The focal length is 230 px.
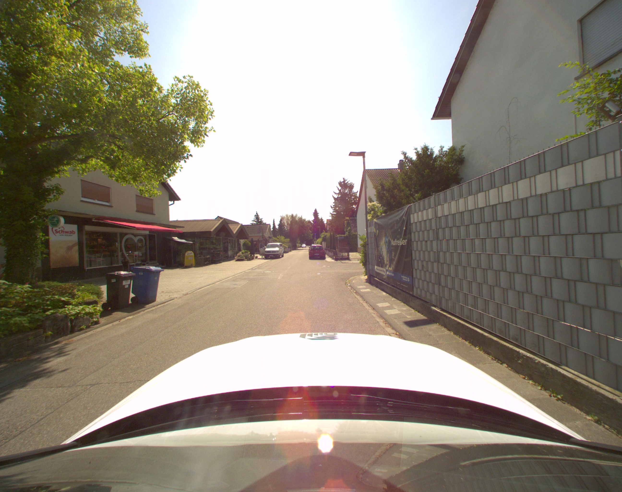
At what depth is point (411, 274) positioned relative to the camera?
17.4ft

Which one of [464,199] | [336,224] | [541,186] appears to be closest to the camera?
[541,186]

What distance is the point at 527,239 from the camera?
248 centimetres

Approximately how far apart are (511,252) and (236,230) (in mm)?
29992

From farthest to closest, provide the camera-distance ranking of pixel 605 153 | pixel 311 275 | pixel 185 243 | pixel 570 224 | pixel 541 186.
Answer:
pixel 185 243 → pixel 311 275 → pixel 541 186 → pixel 570 224 → pixel 605 153

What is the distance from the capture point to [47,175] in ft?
22.8

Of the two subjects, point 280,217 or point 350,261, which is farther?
point 280,217

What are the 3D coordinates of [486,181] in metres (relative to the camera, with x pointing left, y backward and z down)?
(-2.19, -2.98, -0.79)

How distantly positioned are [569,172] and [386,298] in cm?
462

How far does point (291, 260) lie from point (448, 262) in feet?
66.8

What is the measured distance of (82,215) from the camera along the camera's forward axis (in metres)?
12.8

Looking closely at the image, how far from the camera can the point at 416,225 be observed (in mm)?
5034

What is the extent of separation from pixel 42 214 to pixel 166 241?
1454 centimetres

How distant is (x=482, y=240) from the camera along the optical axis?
3113 millimetres

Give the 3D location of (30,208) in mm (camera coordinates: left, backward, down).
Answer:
(8271, -6754, -1019)

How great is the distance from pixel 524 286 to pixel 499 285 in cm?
33

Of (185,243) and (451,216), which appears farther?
(185,243)

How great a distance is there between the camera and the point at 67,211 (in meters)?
11.8

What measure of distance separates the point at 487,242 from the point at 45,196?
11283 mm

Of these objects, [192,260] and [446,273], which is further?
[192,260]

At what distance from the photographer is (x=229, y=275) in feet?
44.3

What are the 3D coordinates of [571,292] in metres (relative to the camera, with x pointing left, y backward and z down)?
(-2.29, -2.07, 0.42)

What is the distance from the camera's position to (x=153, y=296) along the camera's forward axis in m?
7.10
